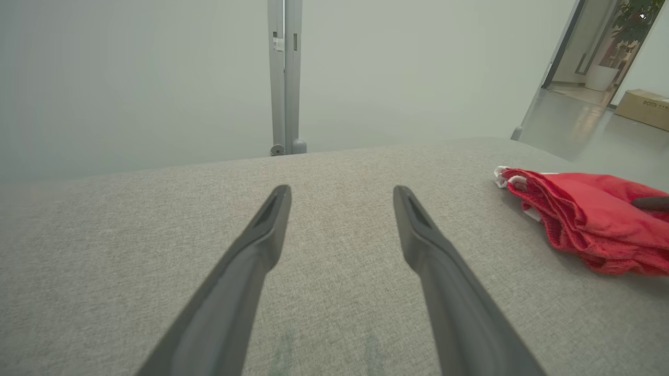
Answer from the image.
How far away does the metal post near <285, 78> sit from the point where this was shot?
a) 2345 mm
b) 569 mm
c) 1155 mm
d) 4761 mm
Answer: b
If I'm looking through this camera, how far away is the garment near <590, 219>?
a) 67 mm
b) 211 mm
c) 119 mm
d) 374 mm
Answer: b
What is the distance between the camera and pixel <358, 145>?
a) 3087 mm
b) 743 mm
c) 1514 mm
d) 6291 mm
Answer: b
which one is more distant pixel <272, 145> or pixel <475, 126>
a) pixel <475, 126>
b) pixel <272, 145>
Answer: a
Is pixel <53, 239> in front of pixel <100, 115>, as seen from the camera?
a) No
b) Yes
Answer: b
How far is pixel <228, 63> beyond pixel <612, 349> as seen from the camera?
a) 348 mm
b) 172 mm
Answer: a
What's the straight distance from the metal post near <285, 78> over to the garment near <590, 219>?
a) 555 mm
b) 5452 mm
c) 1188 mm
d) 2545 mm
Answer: a
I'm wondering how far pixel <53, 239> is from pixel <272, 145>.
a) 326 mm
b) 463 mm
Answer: b
